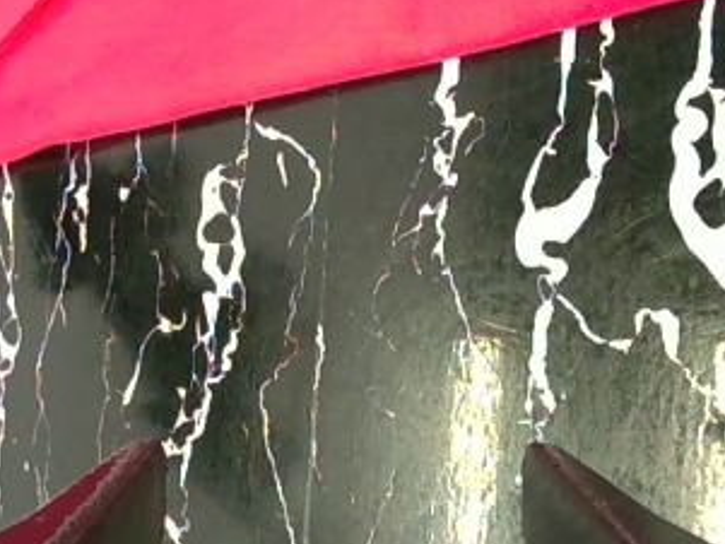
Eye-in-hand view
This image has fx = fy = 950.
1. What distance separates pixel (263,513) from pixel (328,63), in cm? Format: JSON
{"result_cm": 13.7}
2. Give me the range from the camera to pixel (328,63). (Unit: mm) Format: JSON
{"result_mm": 276}
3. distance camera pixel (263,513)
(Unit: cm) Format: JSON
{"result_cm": 28.9}
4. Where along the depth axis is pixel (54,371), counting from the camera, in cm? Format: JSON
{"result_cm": 38.7}
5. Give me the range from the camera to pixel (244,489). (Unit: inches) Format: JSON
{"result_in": 11.6}
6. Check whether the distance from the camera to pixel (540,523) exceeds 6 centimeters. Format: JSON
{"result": true}
